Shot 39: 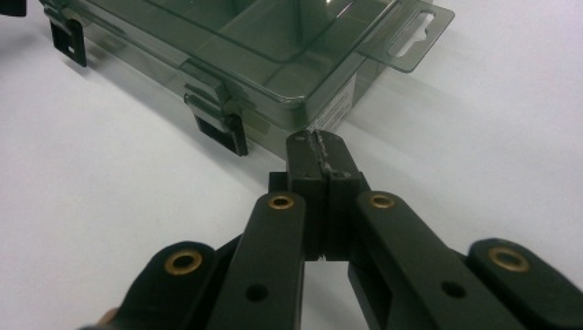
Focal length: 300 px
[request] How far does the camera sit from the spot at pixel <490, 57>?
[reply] Around 158 mm
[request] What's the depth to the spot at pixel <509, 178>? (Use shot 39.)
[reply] Around 123 mm
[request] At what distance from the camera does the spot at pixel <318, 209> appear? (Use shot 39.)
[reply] Around 80 mm
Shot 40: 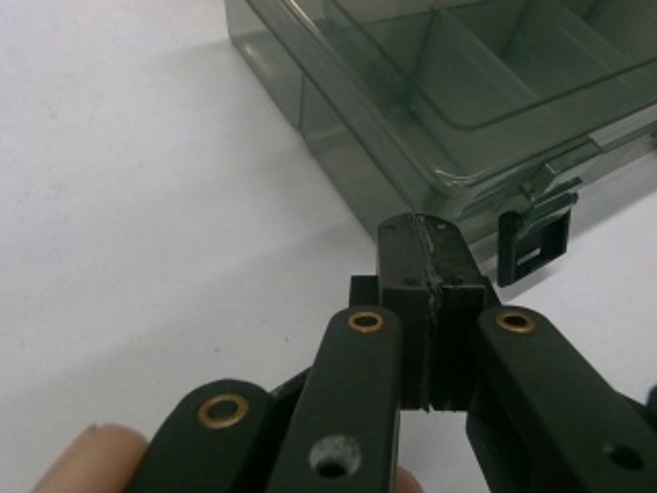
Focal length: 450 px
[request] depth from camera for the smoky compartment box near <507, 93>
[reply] Around 126 mm
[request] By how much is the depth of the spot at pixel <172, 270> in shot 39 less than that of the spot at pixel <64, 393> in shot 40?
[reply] 54 mm
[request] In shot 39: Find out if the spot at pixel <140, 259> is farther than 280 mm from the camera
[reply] No
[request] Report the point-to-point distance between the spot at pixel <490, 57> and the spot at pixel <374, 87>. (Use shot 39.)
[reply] Around 66 mm
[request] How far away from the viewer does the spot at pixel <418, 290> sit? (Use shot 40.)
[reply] Around 71 mm
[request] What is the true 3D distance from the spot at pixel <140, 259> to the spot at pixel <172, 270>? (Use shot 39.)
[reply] Around 75 mm
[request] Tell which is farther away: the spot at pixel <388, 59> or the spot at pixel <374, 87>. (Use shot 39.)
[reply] The spot at pixel <374, 87>
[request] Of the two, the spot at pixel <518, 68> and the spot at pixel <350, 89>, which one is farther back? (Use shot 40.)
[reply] The spot at pixel <518, 68>
